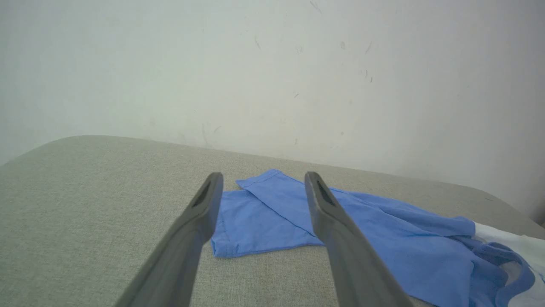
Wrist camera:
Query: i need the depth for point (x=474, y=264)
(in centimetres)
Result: 21.9
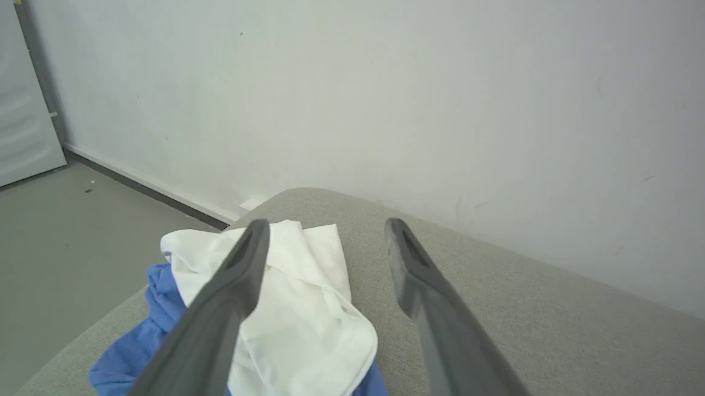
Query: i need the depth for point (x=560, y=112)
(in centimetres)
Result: 45.5
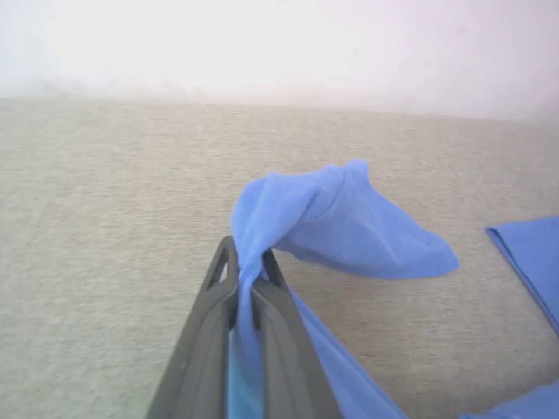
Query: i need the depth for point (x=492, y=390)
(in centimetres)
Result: 16.9
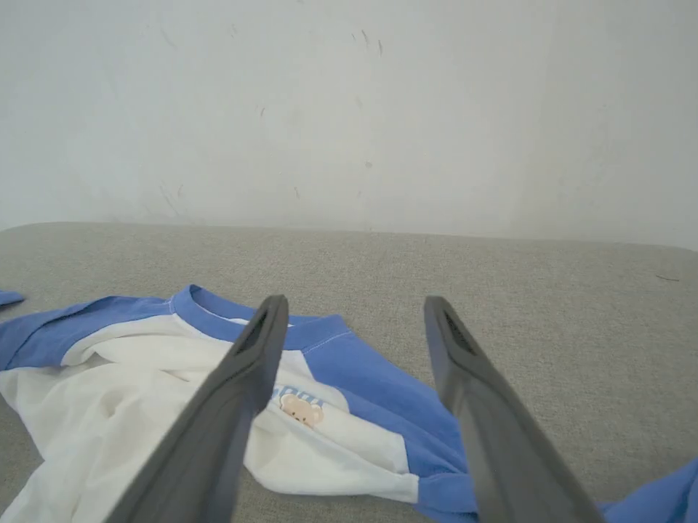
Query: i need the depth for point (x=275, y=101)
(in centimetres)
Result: 51.8
